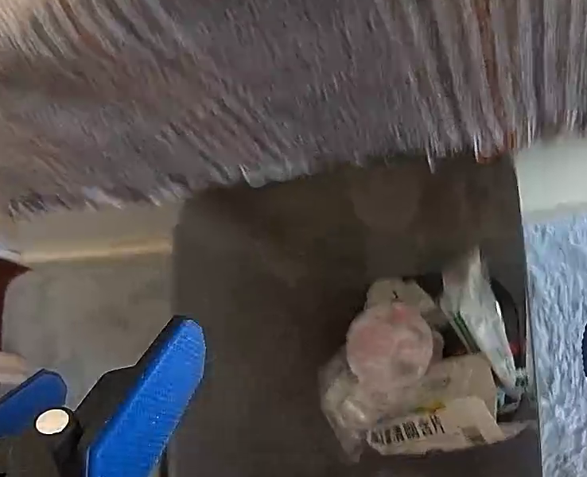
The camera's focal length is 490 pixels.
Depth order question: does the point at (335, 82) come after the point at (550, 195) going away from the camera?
no
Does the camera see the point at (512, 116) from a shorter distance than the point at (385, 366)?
yes
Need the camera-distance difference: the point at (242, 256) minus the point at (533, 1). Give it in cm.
The camera's distance to the point at (242, 256) is greater than its distance to the point at (533, 1) by 20.0 cm.
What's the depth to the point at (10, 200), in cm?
The depth of the point at (10, 200) is 32.4 cm.
